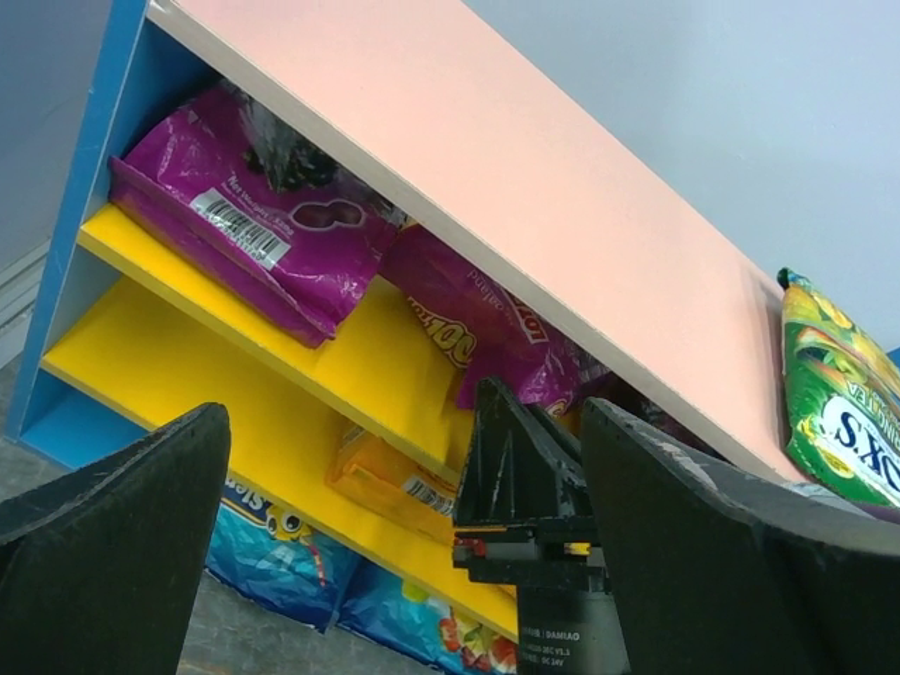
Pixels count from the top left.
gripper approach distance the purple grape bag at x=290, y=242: 6 in
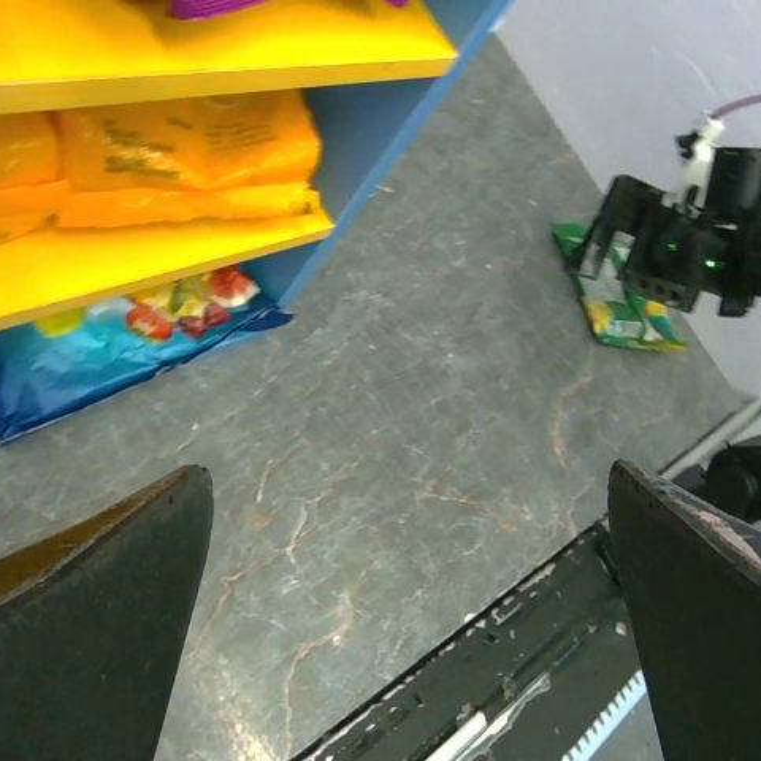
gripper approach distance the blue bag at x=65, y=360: 7 in
